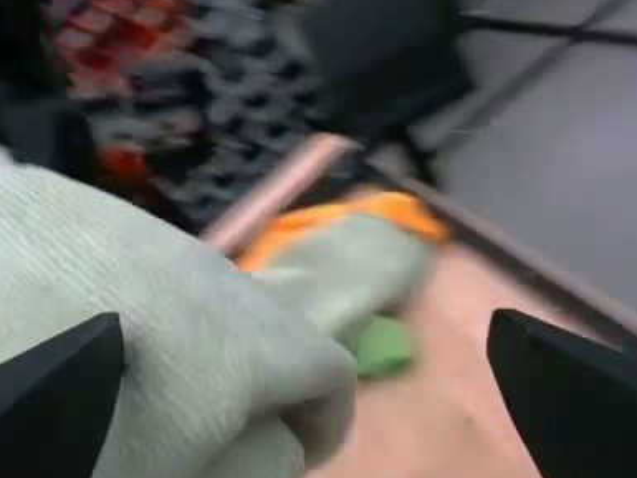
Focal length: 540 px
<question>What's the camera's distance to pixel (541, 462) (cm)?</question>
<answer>9.5</answer>
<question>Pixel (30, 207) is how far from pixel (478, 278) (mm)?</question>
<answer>470</answer>
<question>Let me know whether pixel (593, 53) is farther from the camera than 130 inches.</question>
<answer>No.</answer>
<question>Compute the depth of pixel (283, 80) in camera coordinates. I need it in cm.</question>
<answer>234.9</answer>
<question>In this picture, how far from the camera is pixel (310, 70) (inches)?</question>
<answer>84.7</answer>
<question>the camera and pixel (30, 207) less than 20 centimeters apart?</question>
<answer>Yes.</answer>
